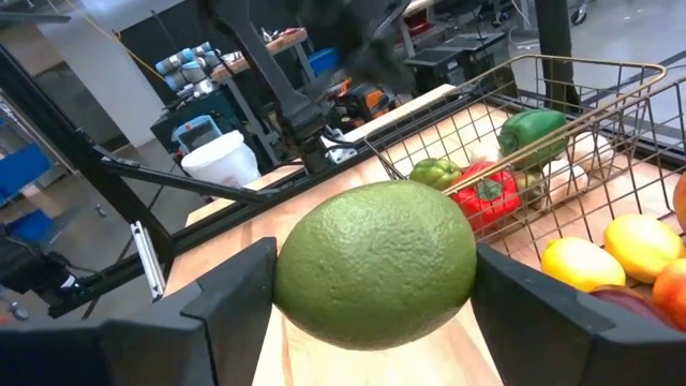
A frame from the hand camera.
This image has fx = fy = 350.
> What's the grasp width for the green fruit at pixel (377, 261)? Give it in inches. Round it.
2
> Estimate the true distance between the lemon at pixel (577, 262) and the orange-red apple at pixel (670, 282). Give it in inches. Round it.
2
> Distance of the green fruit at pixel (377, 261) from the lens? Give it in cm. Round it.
8
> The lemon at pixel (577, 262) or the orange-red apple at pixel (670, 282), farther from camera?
lemon
